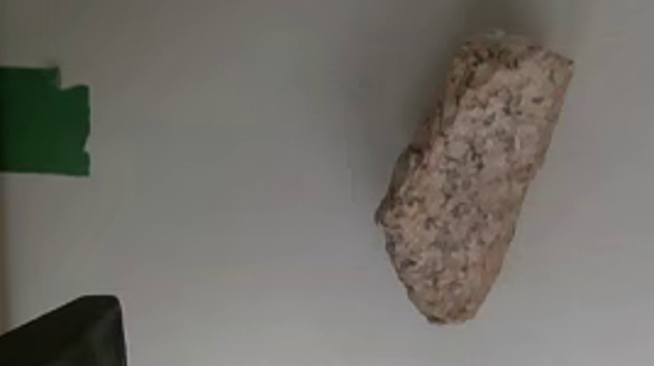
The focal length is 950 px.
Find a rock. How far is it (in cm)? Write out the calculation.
Location: (447, 213)
Opposite edges: (414, 301), (519, 38)
Apparent size = sqrt((519 - 414)^2 + (301 - 38)^2) = 283 px
Real size: about 6.1 cm
Depth = focal length * real size / apparent size = 950 * 6.1 / 283 = 20.5 cm
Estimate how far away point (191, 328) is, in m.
0.234
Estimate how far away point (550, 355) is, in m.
0.230
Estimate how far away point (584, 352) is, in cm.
22.9
